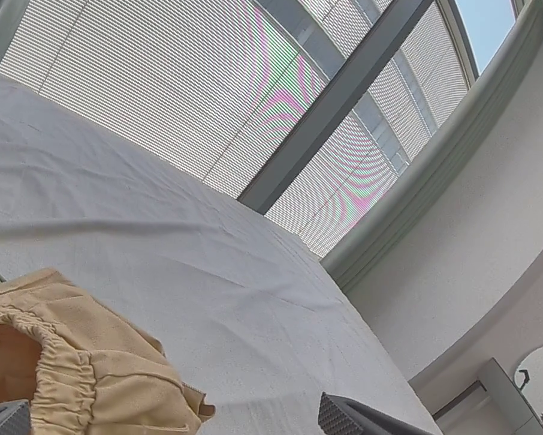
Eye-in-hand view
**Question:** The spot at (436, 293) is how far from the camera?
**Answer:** 203.1 cm

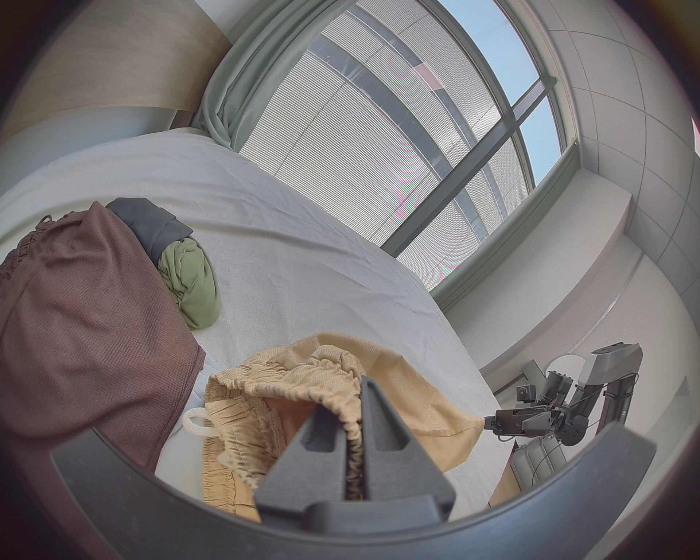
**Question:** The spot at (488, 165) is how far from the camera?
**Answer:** 118.5 cm

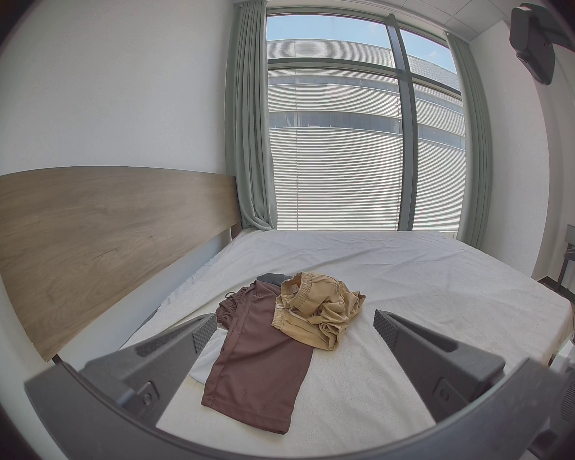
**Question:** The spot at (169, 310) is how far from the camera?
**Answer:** 47.0 cm

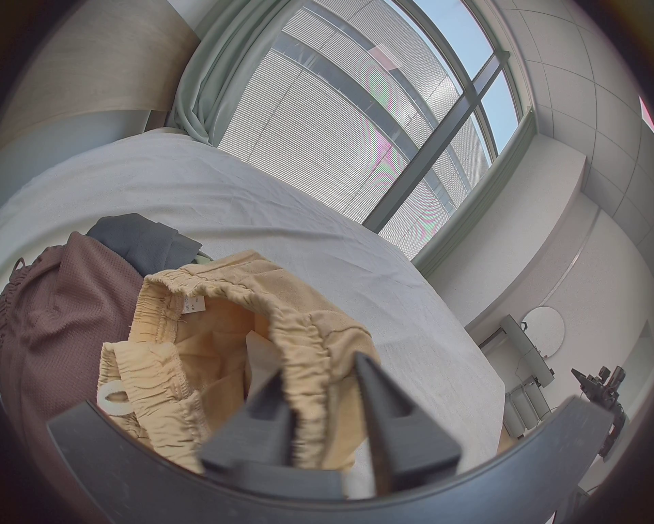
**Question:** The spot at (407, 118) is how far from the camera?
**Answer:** 100.0 cm

